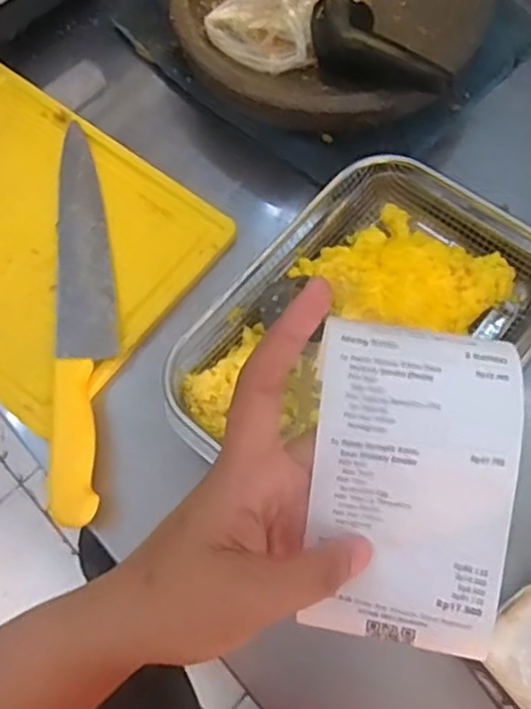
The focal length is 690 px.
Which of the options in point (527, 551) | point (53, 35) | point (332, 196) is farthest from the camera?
point (53, 35)

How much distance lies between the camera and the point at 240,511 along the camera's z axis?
25.2cm

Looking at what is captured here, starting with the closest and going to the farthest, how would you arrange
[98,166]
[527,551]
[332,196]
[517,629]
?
[517,629], [527,551], [332,196], [98,166]

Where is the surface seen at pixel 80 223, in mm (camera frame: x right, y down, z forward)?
(-166, -118, 625)

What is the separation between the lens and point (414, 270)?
1.780 ft

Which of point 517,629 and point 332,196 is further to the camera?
point 332,196

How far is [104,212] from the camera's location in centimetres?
62.7

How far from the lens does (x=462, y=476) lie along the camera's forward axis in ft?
0.869

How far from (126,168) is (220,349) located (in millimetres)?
224

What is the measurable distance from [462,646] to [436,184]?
412 mm

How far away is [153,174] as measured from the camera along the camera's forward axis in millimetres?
656

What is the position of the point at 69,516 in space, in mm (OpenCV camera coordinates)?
(-144, 119, 516)

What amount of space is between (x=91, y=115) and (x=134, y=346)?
41.5 cm

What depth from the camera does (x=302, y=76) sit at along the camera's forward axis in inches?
24.34

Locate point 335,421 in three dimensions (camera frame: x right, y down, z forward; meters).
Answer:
(0.027, 0.026, 0.269)

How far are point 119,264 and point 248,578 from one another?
0.408 m

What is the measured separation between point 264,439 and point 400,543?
0.241 feet

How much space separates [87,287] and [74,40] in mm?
335

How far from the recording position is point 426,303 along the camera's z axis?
20.81 inches

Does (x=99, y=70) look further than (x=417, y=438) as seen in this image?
Yes

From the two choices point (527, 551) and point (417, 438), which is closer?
point (417, 438)

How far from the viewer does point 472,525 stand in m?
0.266

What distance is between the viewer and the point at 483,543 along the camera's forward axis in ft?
0.871
